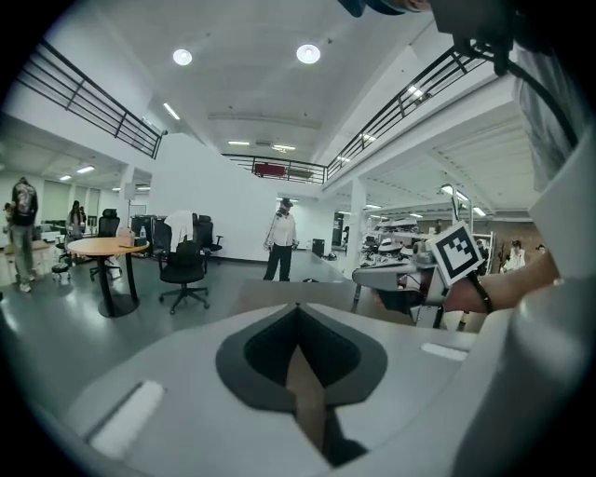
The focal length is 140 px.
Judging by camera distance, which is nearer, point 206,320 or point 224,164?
point 206,320

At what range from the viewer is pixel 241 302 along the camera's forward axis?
1.661ft

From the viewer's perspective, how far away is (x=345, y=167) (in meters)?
3.340

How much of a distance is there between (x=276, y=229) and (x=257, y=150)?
7312 mm

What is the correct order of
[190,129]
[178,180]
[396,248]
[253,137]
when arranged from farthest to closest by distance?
[253,137]
[190,129]
[178,180]
[396,248]

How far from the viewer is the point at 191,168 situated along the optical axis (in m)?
3.083

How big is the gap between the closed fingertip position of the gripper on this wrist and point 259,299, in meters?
0.516

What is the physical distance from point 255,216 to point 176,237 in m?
2.238

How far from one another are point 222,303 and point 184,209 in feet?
9.579

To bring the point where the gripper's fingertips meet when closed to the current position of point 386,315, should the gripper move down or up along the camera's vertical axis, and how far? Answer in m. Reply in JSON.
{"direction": "down", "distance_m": 0.272}

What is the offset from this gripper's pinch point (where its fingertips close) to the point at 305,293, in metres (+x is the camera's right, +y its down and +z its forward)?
(0.037, 0.227, 0.553)

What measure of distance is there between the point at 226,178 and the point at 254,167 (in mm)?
2032

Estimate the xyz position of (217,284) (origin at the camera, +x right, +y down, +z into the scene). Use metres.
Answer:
(-1.350, 0.829, 2.148)

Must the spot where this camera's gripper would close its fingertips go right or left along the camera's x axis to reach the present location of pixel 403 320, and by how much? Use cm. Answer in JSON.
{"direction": "right", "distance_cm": 41.6}

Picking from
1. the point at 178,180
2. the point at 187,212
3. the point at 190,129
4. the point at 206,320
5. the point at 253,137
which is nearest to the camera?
the point at 206,320

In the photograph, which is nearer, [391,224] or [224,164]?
[391,224]

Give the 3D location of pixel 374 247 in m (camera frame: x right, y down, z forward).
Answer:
(1.477, 0.214, 2.468)

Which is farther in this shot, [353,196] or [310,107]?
[310,107]

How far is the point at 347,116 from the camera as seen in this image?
12.030ft

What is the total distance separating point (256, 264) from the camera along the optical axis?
11.946 ft

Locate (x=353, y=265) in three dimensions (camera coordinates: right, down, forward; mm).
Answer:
(1248, 641, 2952)

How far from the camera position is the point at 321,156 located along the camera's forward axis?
21.016ft

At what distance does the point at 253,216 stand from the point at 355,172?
2748 mm

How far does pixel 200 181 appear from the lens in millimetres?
3180

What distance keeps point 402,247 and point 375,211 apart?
844mm

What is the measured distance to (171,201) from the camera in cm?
300.7

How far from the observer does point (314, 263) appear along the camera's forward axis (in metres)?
4.461
